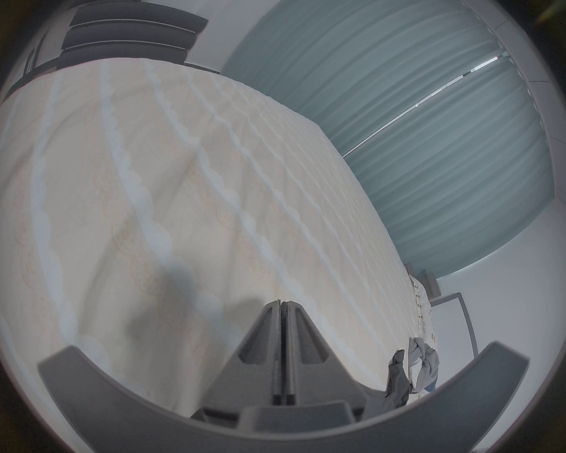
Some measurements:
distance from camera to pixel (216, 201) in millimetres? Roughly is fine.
approx. 135 mm
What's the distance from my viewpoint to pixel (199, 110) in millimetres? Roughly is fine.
approx. 172 mm
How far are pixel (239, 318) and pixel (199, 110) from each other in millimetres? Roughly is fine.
approx. 263 mm
